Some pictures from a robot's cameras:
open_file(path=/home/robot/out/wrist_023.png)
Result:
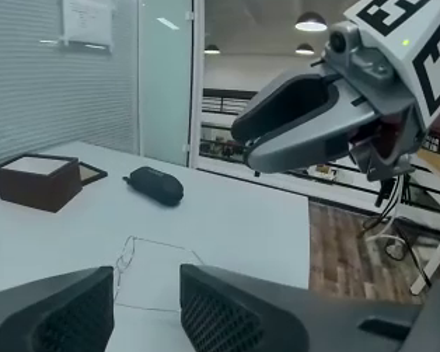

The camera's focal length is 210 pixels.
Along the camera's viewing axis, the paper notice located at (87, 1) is 27.5 in out.
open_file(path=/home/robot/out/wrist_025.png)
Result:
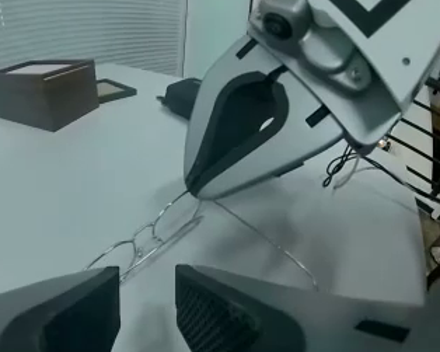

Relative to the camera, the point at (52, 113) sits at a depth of 9.7 in.
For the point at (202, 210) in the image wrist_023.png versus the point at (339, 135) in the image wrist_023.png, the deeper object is the point at (202, 210) in the image wrist_023.png.
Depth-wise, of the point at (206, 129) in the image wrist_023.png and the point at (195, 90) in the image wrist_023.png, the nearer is the point at (195, 90) in the image wrist_023.png.
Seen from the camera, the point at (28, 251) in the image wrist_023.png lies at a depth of 10.3 in.
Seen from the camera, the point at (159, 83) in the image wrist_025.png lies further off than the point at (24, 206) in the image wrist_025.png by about 15.1 in.
